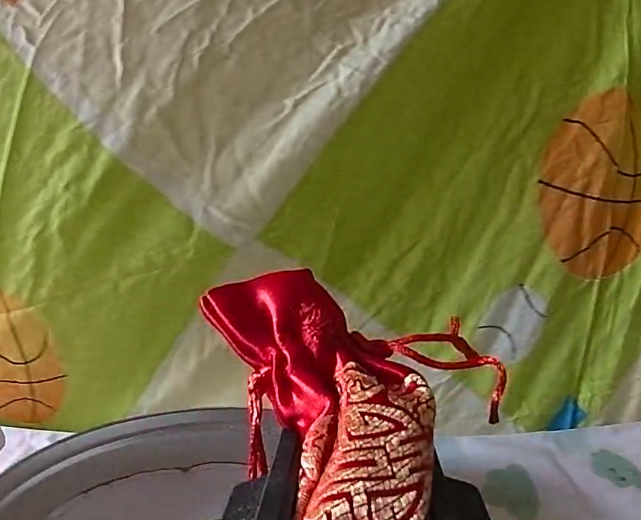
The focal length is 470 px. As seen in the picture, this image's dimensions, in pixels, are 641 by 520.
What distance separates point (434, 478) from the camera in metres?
0.088

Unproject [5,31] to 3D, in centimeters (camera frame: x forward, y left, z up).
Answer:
(31.7, 28.1, 21.4)

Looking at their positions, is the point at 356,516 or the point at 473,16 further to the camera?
the point at 473,16

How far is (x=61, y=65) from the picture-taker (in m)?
0.321

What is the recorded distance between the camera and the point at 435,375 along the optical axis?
37.6cm

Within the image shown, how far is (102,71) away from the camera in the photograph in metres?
0.323

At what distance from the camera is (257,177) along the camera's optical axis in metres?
0.340

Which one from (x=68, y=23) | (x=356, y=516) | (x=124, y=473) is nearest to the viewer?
(x=356, y=516)

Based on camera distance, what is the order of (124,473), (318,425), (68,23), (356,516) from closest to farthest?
1. (356,516)
2. (318,425)
3. (124,473)
4. (68,23)

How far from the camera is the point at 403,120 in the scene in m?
0.340

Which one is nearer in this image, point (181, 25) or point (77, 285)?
point (181, 25)

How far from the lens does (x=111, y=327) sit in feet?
1.201

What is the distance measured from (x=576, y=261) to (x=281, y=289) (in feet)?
1.019

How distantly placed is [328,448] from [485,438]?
323mm

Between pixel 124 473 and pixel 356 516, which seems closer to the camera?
pixel 356 516

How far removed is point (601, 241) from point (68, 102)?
0.448m

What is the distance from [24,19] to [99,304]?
266 mm

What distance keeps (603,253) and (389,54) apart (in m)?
0.237

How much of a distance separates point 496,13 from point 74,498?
474 millimetres

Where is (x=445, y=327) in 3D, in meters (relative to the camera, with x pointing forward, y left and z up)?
(0.372, -0.102, -0.054)

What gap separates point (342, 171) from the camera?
34.6 cm

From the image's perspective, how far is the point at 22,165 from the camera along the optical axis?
332mm

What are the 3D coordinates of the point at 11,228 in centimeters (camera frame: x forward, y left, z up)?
(33.9, 26.1, 3.5)
